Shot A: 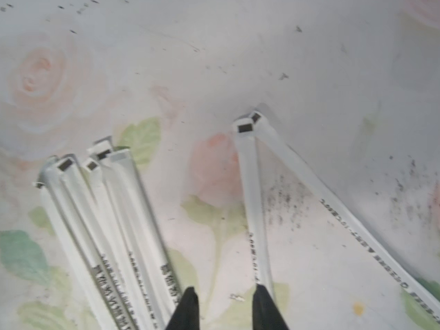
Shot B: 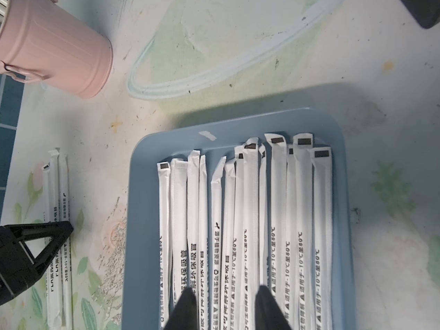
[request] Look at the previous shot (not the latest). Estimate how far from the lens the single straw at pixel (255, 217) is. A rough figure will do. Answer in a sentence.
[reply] Seen from the camera, the single straw at pixel (255, 217) lies at a depth of 16 centimetres.
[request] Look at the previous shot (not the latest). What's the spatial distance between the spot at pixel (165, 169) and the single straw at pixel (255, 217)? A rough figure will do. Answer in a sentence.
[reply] The segment joining the spot at pixel (165, 169) and the single straw at pixel (255, 217) has a length of 7 centimetres.
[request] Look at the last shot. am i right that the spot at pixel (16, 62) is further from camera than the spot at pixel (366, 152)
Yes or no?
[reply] yes
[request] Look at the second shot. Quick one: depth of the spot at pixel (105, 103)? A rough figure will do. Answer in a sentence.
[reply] The spot at pixel (105, 103) sits 33 centimetres from the camera.
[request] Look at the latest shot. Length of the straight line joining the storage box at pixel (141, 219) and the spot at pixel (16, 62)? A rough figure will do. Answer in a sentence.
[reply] The distance from the storage box at pixel (141, 219) to the spot at pixel (16, 62) is 22 centimetres.
